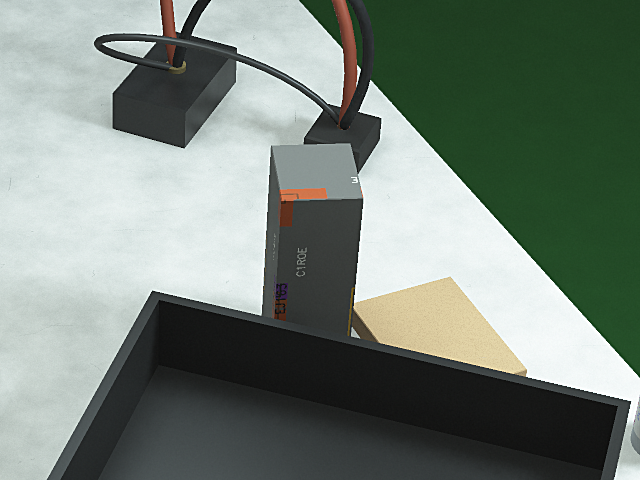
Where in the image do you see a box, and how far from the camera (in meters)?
(312,236), 1.534 meters

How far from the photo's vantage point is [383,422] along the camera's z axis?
1.583 metres

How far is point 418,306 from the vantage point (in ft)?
5.493

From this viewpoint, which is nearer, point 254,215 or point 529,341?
point 529,341

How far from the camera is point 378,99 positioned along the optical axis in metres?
1.959

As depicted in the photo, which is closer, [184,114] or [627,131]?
[184,114]

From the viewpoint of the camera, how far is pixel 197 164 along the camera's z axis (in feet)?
6.080

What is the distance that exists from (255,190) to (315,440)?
34.3 cm

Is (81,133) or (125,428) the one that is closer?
(125,428)

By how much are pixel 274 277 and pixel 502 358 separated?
0.212 metres

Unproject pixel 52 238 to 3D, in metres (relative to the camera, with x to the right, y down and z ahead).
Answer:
(-0.244, -0.001, 1.751)

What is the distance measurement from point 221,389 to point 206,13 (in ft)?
1.954

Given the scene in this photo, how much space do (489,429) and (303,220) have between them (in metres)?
0.230

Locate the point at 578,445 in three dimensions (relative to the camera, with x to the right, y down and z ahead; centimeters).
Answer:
(20.8, 16.5, 154.6)

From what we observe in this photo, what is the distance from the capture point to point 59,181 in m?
1.819

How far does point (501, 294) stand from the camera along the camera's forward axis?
1727mm

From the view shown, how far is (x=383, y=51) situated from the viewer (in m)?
3.463

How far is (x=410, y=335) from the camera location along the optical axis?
64.70 inches
